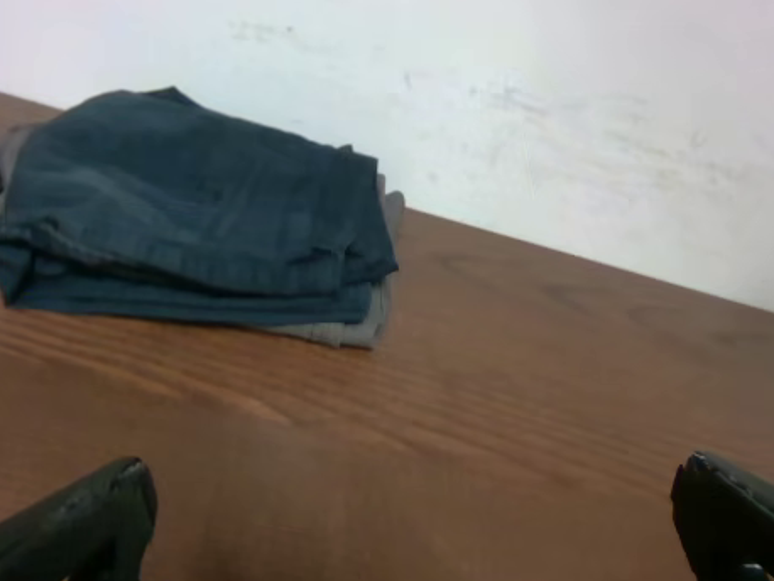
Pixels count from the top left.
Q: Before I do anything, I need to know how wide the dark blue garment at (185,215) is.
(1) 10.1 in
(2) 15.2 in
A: (1) 10.1 in
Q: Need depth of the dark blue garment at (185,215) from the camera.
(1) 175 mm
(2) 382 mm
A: (2) 382 mm
